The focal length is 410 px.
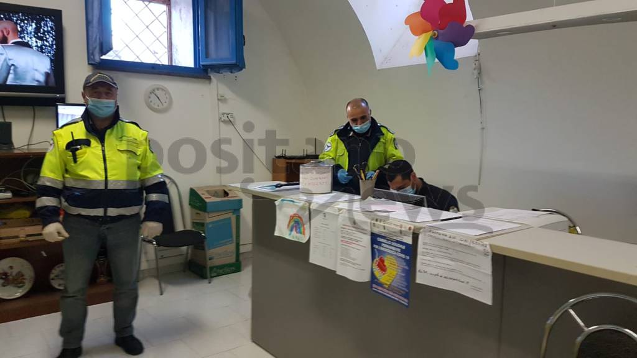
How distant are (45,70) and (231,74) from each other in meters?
1.55

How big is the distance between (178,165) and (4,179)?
4.21ft

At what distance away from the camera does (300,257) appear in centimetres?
204

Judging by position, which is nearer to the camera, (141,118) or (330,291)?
(330,291)

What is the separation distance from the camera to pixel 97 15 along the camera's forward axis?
10.0ft

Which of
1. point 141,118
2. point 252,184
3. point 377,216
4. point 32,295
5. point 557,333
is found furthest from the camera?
point 141,118

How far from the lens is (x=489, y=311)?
4.24 ft

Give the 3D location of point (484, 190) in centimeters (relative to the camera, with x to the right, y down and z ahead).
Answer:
(126, 9, 310)

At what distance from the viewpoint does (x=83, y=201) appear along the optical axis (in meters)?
2.14

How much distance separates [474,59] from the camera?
9.84 feet

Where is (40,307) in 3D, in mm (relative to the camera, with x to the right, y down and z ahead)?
(-1937, 896, 2836)

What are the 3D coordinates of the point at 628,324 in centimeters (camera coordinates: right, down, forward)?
(80, 37, 104)

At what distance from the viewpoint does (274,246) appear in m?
2.22

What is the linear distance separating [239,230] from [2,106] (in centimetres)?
201

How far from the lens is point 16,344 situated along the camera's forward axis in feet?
7.98

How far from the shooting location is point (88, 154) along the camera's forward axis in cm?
213

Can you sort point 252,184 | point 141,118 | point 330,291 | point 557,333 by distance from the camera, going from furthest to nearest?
1. point 141,118
2. point 252,184
3. point 330,291
4. point 557,333

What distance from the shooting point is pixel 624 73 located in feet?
7.66

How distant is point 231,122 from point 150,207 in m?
1.88

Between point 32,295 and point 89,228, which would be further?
point 32,295

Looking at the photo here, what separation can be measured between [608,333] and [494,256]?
36 cm

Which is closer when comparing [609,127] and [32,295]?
[609,127]

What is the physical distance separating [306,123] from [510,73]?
2325 millimetres
